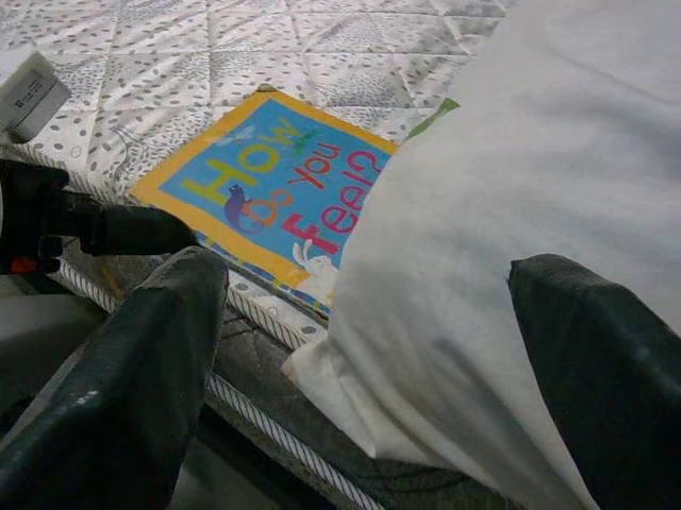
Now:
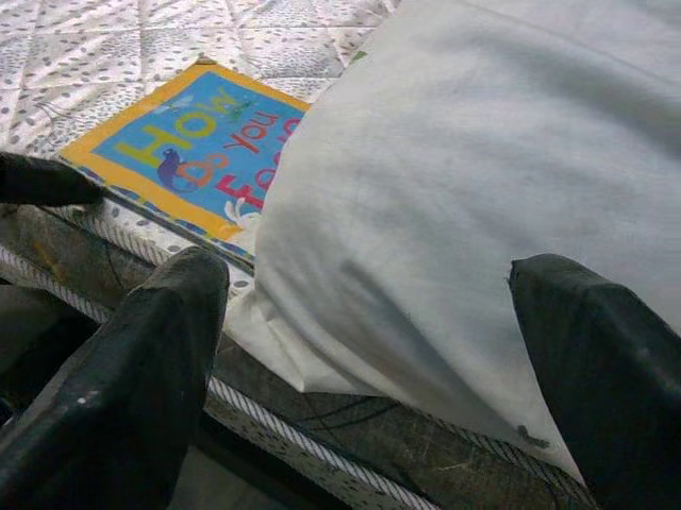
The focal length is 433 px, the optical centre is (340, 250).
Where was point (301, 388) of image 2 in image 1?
[372, 453]
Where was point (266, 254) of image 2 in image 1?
[343, 311]
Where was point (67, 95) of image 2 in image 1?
[140, 118]
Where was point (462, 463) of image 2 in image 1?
out of view
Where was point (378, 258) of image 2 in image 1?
[477, 340]
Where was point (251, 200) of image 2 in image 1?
[318, 242]
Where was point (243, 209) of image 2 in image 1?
[310, 252]
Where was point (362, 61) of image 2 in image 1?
[453, 113]
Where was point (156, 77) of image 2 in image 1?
[225, 101]
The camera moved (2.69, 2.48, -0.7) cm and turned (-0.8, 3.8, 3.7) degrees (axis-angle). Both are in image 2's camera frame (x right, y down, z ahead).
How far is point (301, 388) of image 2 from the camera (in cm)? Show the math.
Match in image 1: (372, 453)
Lens distortion: small
Without the rotation = (372, 453) rotated by (0.8, -3.8, -3.7) degrees = (356, 443)
Disparity in x = 356 - 301 = 55 px
Pixels from centre = 356 - 340 = 16 px
Depth = (focal length * move right - pixels from centre * move ahead) / disparity = (433 * 2.69 - 16 * (-0.7)) / 55 = (1164.77 - (-11.2)) / 55 = 1175.97 / 55 = 21.4 cm
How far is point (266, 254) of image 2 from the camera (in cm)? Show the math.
Match in image 1: (343, 311)
Lens distortion: small
Without the rotation = (343, 311) rotated by (0.8, -3.8, -3.7) degrees = (318, 306)
Disparity in x = 318 - 266 = 52 px
Pixels from centre = 318 - 340 = -22 px
Depth = (focal length * move right - pixels from centre * move ahead) / disparity = (433 * 2.69 - (-22) * (-0.7)) / 52 = (1164.77 - 15.4) / 52 = 1149.37 / 52 = 22.1 cm
